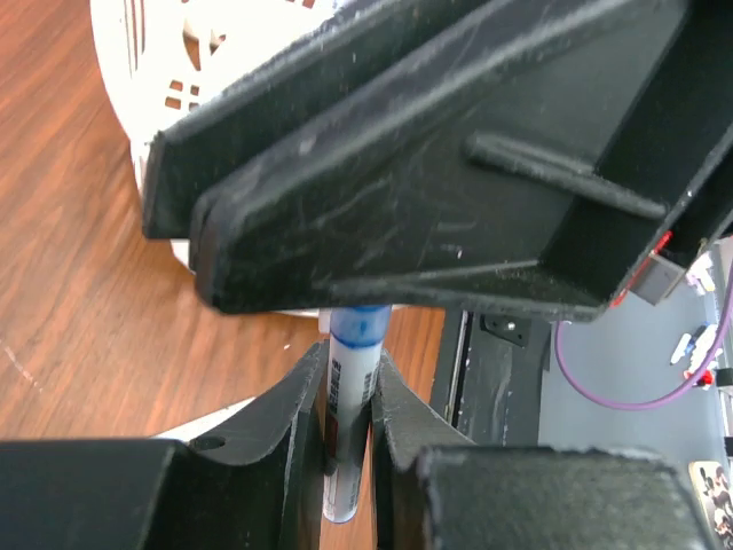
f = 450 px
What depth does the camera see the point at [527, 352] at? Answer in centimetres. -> Roughly 54.7 centimetres from the viewpoint.
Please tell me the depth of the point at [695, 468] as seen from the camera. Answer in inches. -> 25.0 inches.
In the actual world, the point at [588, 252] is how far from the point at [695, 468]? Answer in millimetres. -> Just about 747 millimetres.
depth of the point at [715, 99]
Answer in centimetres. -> 7.0 centimetres.
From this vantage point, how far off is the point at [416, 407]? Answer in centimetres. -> Roughly 9.0 centimetres from the viewpoint.
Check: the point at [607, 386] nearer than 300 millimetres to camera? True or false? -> False
